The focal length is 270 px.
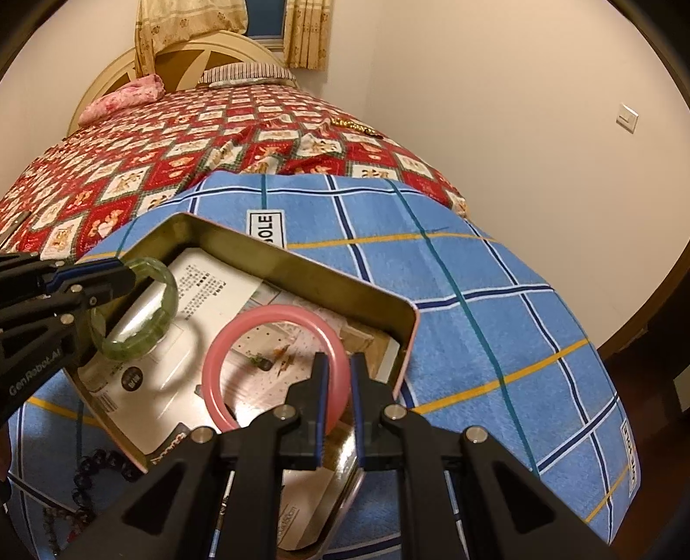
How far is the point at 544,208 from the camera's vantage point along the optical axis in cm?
86.6

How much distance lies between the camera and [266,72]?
1.291m

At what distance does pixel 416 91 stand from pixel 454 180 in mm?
674

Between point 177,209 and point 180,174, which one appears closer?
point 177,209

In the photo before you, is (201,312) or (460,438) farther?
(201,312)

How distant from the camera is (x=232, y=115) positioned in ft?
2.051

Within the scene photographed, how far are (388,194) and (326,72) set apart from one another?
213.2 centimetres

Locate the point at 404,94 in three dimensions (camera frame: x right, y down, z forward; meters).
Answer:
(0.411, -1.270, 1.472)

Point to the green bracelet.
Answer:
(143, 332)

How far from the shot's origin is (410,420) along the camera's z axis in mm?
71

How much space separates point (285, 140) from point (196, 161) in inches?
6.21

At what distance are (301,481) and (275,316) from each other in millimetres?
91

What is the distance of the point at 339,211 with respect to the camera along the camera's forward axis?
10.59 inches

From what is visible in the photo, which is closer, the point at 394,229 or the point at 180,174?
the point at 394,229

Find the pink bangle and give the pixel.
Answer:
(239, 344)

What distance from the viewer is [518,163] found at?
925 mm

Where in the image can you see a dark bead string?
(96,471)

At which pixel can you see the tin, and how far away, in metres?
[300,271], 0.171 metres

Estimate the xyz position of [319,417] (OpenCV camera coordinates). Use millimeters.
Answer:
(-8, 43, 75)

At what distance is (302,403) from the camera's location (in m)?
0.081

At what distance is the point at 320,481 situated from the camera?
111mm
